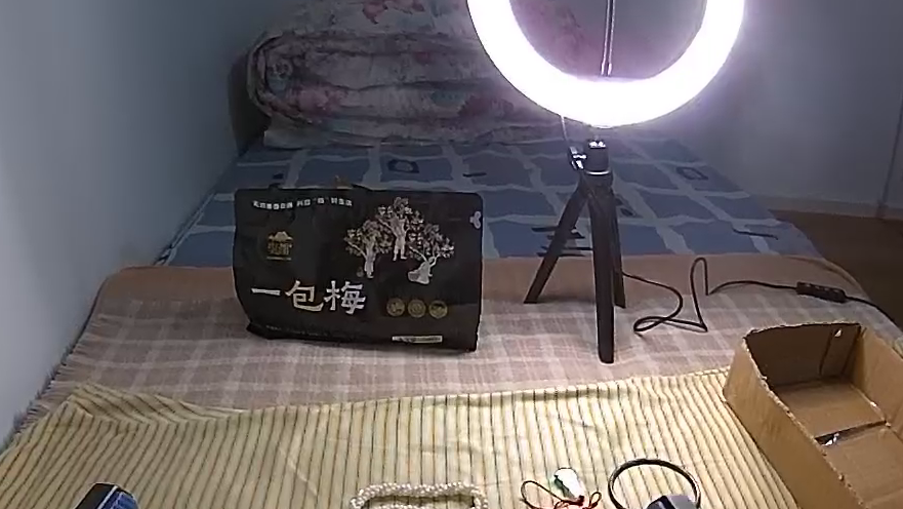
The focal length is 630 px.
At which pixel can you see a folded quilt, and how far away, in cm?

[371, 72], 122.5 cm

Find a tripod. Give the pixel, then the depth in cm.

[596, 201], 56.3 cm

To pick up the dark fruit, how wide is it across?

I can't spot any dark fruit.

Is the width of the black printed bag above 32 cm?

no

